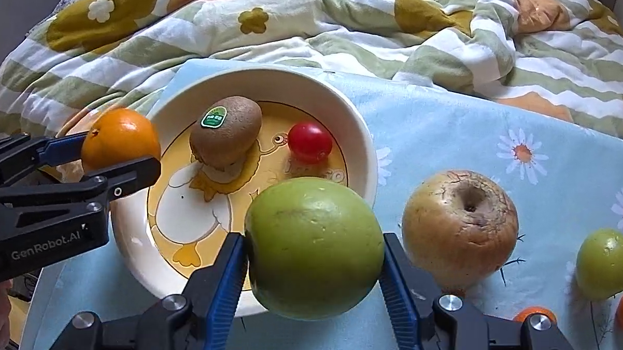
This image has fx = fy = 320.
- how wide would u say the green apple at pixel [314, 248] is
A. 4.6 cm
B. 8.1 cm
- A.
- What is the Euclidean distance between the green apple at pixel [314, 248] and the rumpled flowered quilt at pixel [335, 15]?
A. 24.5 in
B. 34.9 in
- A.
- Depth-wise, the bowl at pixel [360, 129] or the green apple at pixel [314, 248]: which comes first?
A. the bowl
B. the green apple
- B.
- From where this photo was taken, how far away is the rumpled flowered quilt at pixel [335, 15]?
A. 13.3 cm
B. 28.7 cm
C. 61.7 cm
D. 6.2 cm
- C.
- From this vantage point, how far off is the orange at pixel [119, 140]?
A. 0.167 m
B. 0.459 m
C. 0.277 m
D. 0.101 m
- A.
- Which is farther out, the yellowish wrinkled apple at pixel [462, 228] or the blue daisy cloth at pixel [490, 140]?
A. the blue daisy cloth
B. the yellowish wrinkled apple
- A.
